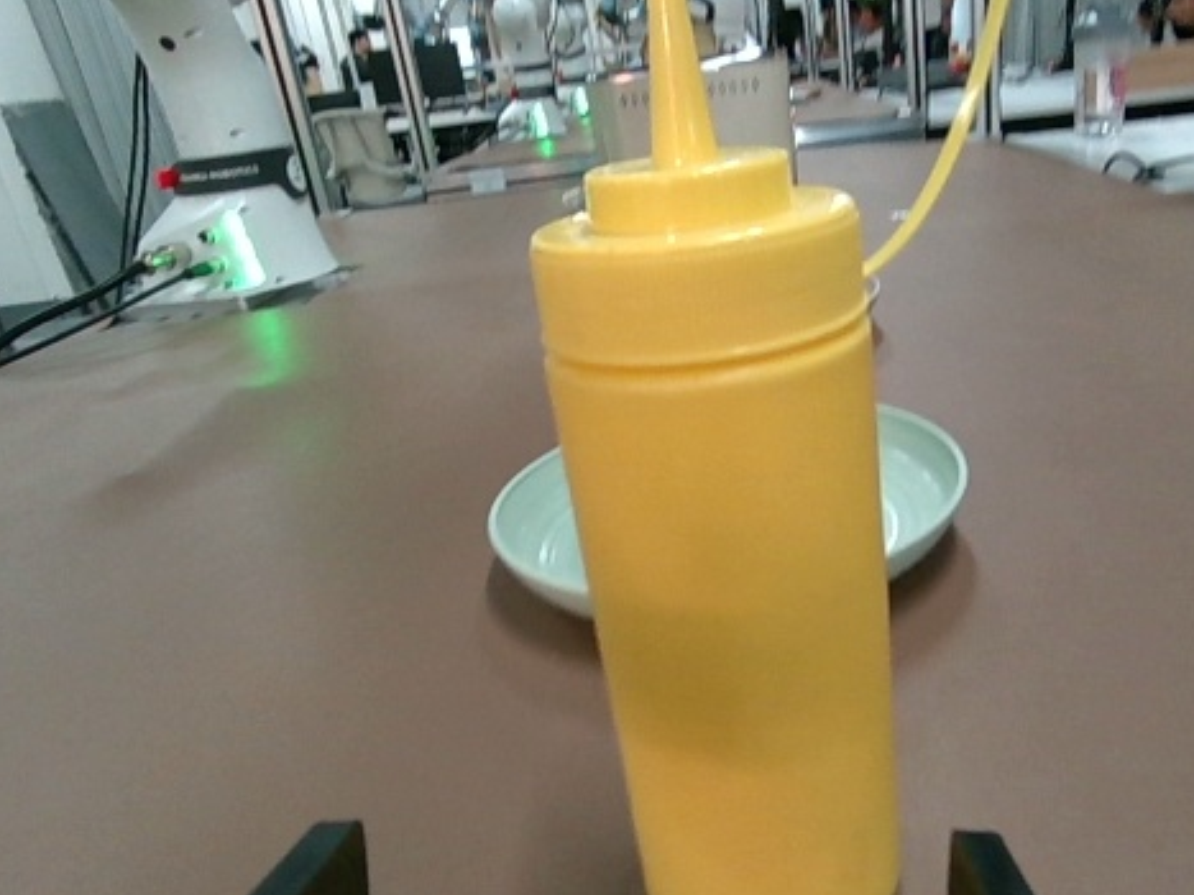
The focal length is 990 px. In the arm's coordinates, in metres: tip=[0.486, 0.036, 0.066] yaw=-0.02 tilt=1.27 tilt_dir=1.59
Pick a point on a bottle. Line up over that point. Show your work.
Bottle: at (701, 292)
Spot straight below the gripper: below the picture
Gap right in the picture ≈ 0.017 m
Gap up in the picture ≈ 0.028 m
Picture right, in the arm's axes = (cos(yaw), sin(yaw)) = (cos(-0.02), sin(-0.02)) = (1.000, -0.020)
Picture up, in the arm's axes = (-sin(yaw), cos(yaw)) = (0.020, 1.000)
Move = gap right · picture right + gap up · picture up = 0.017 · (1.000, -0.020) + 0.028 · (0.020, 1.000) = (0.018, 0.028) m
Target = tip + move = (0.486, 0.036) + (0.018, 0.028) = (0.504, 0.064) m
Length of the move = √(0.018² + 0.028²) = 0.033 m
Lined up before the move (within 0.02 m)? 0.033 ≥ 0.02, so no
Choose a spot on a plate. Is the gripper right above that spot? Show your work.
Plate: at (530, 530)
Spot straight below the gripper: below the picture
Gap right in the picture ≈ -0.078 m
Gap up in the picture ≈ 0.251 m
Picture right, in the arm's axes = (cos(yaw), sin(yaw)) = (cos(-0.02), sin(-0.02)) = (1.000, -0.020)
Picture up, in the arm's axes = (-sin(yaw), cos(yaw)) = (0.020, 1.000)
Move = gap right · picture right + gap up · picture up = -0.078 · (1.000, -0.020) + 0.251 · (0.020, 1.000) = (-0.073, 0.253) m
Target = tip + move = (0.486, 0.036) + (-0.073, 0.253) = (0.413, 0.289) m
Length of the move = √((-0.073)² + 0.253²) = 0.263 m
Lined up (within 0.02 m)? 0.263 ≥ 0.02, so no
